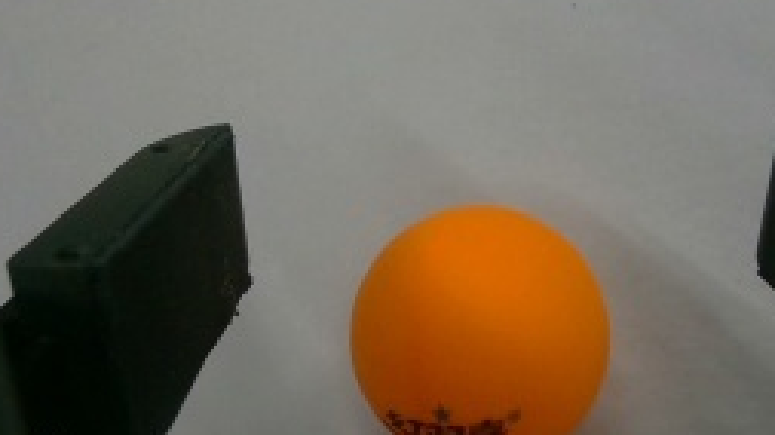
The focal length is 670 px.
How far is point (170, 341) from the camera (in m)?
0.077
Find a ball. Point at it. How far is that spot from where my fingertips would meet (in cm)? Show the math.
Where the fingertips would meet: at (508, 213), depth ~ 11.2 cm
Ball: at (482, 320), depth ~ 9.0 cm
Forward = object depth - fingertip depth = 9.0 - 11.2 = -2.2 cm
Right of the fingertips ~ -0.5 cm
Down from the fingertips ~ 1.3 cm
Total distance = sqrt(forward**2 + right**2 + down**2) = sqrt((-2.2)**2 + (-0.5)**2 + 1.3**2) = 2.6 cm
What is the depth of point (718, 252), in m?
0.123
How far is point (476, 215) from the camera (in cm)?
10.1
